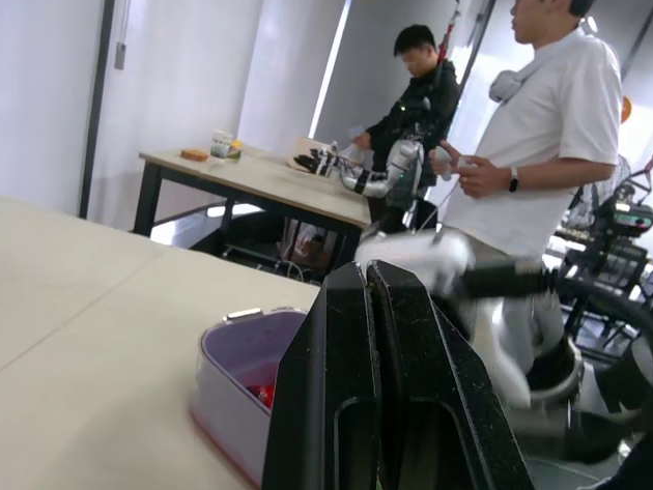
Input: What's the distance between the surface at (169, 155) and the surface at (477, 236)?
a: 0.248 metres
b: 0.494 metres
c: 0.986 metres
Output: c
Input: Which one's further back, the surface at (27, 55) or the surface at (497, 117)?
a: the surface at (27, 55)
b: the surface at (497, 117)
Output: b
Input: What distance is the surface at (38, 373) from the camera at?
a: 0.155 metres
b: 0.740 metres
c: 0.071 metres
d: 0.338 metres
Output: d
Input: Could you estimate how far the surface at (169, 155) is from the camera?
a: 0.913 metres
b: 1.333 metres
c: 0.625 metres
Output: b
Input: Estimate how far from the lens the surface at (519, 82) is.
a: 0.615 metres
b: 1.651 metres
c: 2.705 metres
d: 1.007 metres
Output: d
Input: the depth at the surface at (204, 463)?
a: 0.517 metres
b: 0.891 metres
c: 0.300 metres
d: 1.536 metres
Output: c
Input: Give me the depth of the surface at (477, 236).
a: 1.016 metres
b: 2.140 metres
Output: a
